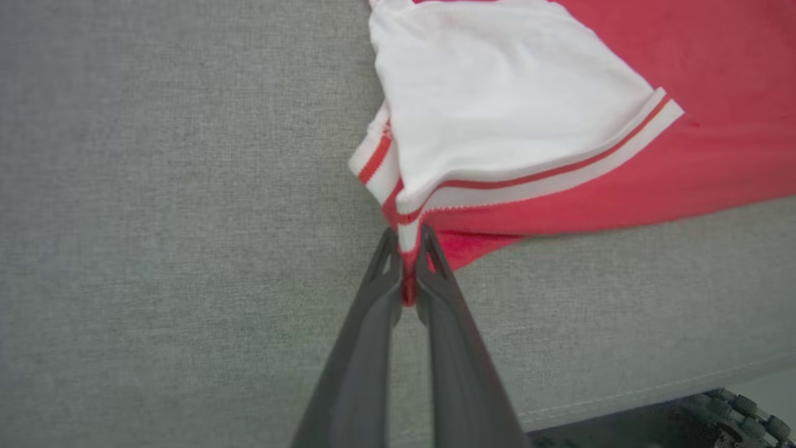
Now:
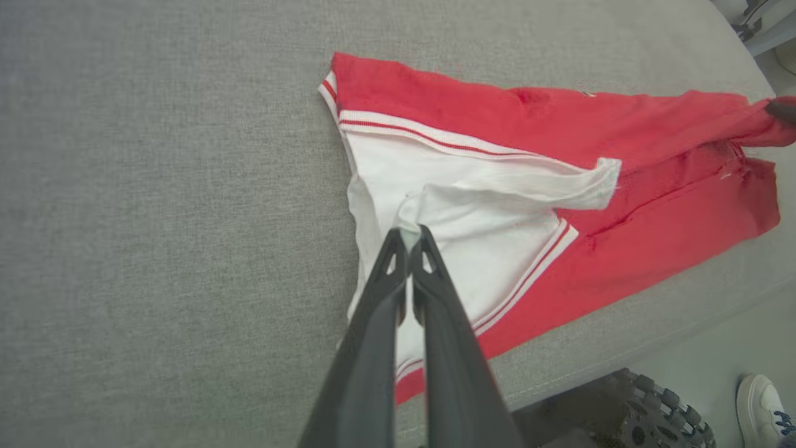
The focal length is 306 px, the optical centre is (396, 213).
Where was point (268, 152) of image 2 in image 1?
[336, 81]
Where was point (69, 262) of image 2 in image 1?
[124, 188]
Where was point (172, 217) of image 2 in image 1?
[230, 147]
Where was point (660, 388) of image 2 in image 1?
[765, 414]
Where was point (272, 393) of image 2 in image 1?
[325, 354]
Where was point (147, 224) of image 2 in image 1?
[204, 152]
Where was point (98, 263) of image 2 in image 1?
[153, 190]
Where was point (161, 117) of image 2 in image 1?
[225, 40]
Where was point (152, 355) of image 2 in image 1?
[202, 295]
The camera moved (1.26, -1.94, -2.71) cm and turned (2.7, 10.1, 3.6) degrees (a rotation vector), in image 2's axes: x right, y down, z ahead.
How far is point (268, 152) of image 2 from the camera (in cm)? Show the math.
In image 1: (336, 81)
Lens distortion: small
Corrected for the turn = (336, 81) rotated by (-2.7, -10.1, -3.6) degrees = (271, 97)
Shift in y = 97 - 152 = -55 px
Pixels from centre = 97 - 213 = -116 px
Depth = (focal length × move down - pixels from centre × move ahead) / shift = (306 × (-1.94) - (-116) × (-2.71)) / (-55) = (-593.64 - 314.36) / (-55) = -908 / (-55) = 16.5 cm
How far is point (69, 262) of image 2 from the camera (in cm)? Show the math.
In image 1: (124, 188)
Lens distortion: too large to triangulate
Depth ≈ 12.7 cm
